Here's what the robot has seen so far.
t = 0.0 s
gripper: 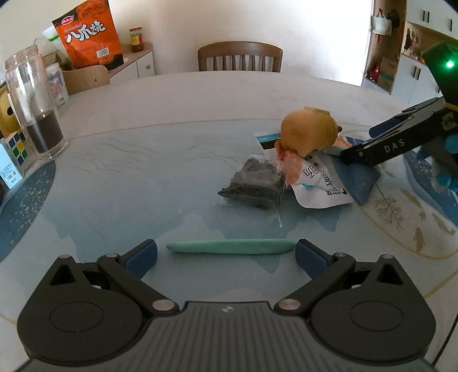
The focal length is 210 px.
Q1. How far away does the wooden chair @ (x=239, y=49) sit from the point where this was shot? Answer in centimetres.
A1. roughly 89.7 centimetres

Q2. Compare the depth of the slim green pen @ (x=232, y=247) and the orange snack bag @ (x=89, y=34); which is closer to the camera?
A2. the slim green pen

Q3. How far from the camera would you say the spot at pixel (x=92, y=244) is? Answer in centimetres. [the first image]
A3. roughly 15.3 centimetres

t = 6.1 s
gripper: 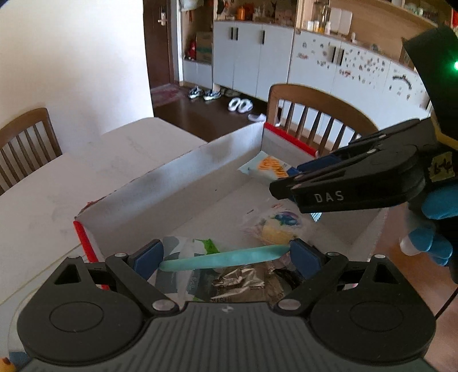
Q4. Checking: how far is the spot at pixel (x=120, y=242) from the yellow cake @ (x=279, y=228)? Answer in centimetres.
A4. roughly 18.7 centimetres

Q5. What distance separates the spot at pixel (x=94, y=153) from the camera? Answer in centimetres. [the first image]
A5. roughly 24.6 centimetres

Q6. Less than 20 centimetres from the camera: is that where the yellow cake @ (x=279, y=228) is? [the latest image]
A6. no

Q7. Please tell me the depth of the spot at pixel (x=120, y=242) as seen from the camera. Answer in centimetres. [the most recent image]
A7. roughly 22.3 centimetres

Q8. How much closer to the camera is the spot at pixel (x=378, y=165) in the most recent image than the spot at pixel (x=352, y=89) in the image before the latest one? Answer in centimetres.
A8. 38.9 centimetres

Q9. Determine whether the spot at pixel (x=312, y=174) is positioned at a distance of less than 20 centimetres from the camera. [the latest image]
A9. yes

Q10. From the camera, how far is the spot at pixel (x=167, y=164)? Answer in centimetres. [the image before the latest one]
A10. roughly 22.6 centimetres

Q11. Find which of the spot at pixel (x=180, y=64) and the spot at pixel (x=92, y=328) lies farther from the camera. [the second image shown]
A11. the spot at pixel (x=180, y=64)

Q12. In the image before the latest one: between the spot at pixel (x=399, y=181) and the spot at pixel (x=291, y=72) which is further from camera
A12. the spot at pixel (x=291, y=72)

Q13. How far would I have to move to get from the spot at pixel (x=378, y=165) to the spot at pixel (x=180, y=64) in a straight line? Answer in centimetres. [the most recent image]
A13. roughly 299.7 centimetres

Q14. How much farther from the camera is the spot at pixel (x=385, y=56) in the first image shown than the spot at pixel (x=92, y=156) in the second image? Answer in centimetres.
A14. 136.9 centimetres

